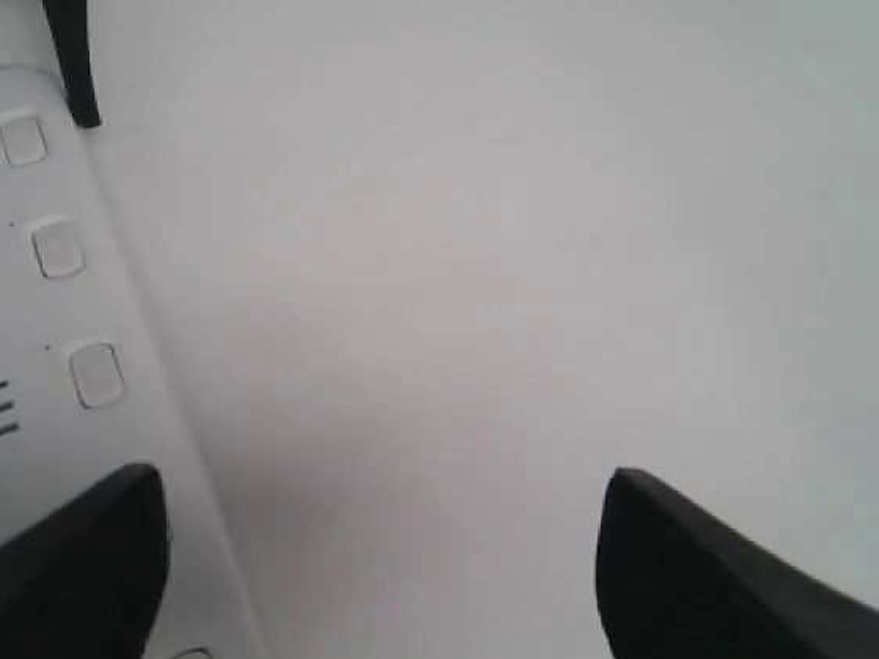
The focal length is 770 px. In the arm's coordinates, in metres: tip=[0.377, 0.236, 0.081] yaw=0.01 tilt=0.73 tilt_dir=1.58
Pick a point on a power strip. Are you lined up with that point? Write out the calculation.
Power strip: at (21, 386)
Going straight down, the gripper lands at: (371, 598)
Gap right in the image: about -0.093 m
Gap up in the image: about 0.051 m
Image right, in the arm's axes = (cos(yaw), sin(yaw)) = (cos(0.01), sin(0.01)) = (1.000, 0.010)
Image up, in the arm's axes = (-sin(yaw), cos(yaw)) = (-0.010, 1.000)
Move = gap right * image right + gap up * image up = -0.093 * (1.000, 0.010) + 0.051 * (-0.010, 1.000) = (-0.094, 0.050) m
Target = tip + move = (0.377, 0.236) + (-0.094, 0.050) = (0.283, 0.286) m
Distance to move = sqrt((-0.094)^2 + 0.050^2) = 0.106 m
Lined up (within 0.02 m)? 0.106 >= 0.02, so no
